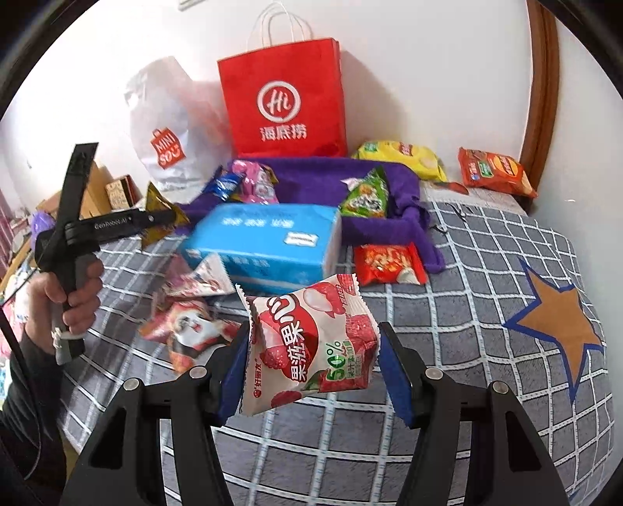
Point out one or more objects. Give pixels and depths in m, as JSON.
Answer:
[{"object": "lychee pack", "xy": [312, 346], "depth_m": 0.099}, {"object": "red bag", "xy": [284, 101], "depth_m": 0.366}]

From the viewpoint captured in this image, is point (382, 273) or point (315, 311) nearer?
point (315, 311)

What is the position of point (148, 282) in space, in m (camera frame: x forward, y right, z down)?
(0.265, -0.227, 0.024)

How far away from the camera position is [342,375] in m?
0.099

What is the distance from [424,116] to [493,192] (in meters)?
0.223

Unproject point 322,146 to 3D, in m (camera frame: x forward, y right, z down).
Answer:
(0.415, 0.010, -0.223)

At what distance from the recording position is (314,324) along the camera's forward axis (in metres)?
0.104

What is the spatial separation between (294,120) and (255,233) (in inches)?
11.66

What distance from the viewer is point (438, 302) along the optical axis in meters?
0.211

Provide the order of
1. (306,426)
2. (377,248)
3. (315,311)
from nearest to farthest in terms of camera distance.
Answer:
(315,311) < (306,426) < (377,248)

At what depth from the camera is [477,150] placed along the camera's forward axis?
43.0 cm

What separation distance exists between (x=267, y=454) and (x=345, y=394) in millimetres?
75

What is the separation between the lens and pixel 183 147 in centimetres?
41.4

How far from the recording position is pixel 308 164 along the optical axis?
1.400 feet

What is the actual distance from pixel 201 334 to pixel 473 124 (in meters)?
0.623

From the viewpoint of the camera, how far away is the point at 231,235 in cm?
22.2

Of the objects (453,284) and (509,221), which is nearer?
(453,284)

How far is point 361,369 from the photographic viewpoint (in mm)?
101
